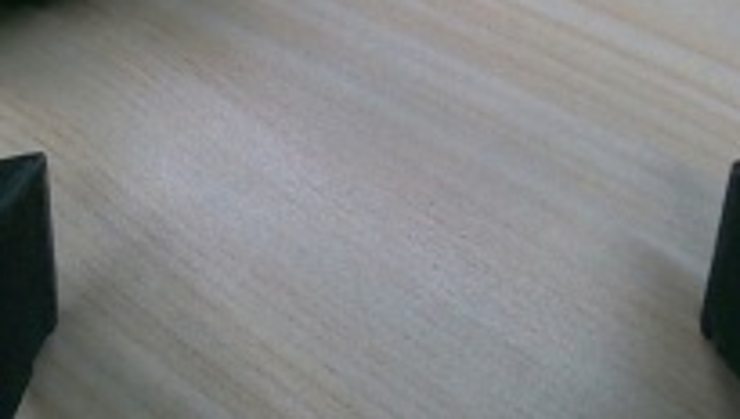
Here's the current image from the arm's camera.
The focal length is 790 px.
Tell me how far into the scene the spot at (471,200) sits, measured from the camera. I need it in inches. Number only. 4.4
Camera-to-spot at (247,34) range? I need it in inches. Number only. 4.8
Please tell me the depth of the spot at (218,254) as seen from the camera. I need it in inches. Number only. 4.2
